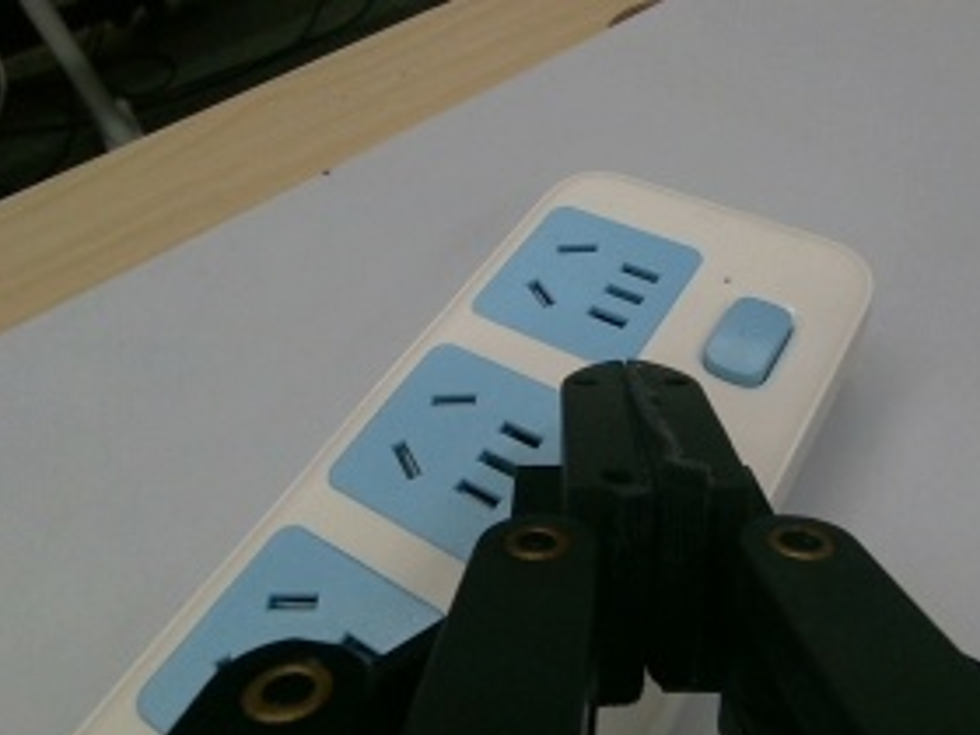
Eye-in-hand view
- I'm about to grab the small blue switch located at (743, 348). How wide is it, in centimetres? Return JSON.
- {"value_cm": 1.2}
